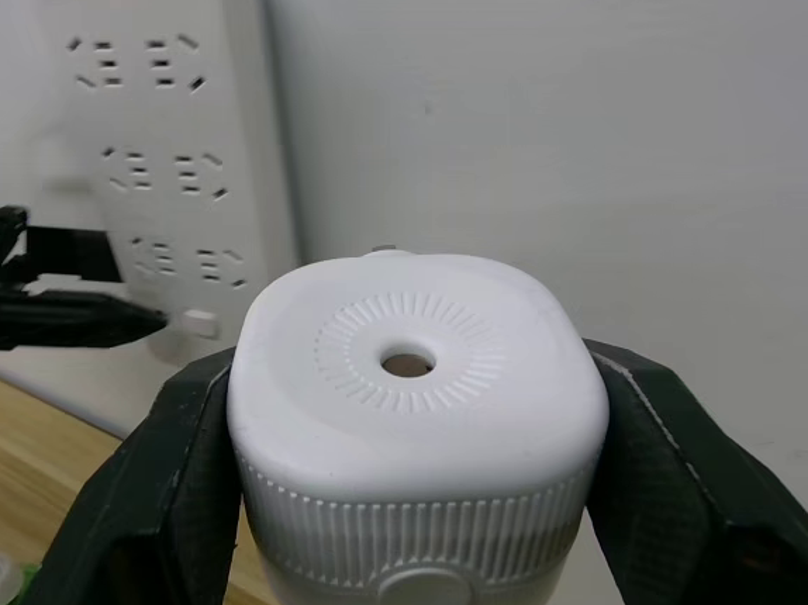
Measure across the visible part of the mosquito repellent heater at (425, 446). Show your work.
Physical size ~ 4.8 cm
Endpoints: (235, 446), (600, 446)
Size in the image = 600 - 235 = 365 px
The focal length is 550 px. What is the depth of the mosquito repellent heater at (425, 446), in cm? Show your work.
Depth = focal length * physical size / size in the image = 550 * 4.8 / 365 = 7.2 cm
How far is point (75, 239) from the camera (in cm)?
27.1
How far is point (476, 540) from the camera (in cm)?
6.9
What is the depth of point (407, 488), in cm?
6.5
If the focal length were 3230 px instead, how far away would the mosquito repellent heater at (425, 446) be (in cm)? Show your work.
Depth = focal length * physical size / size in the image = 3230 * 4.8 / 365 = 42.5 cm
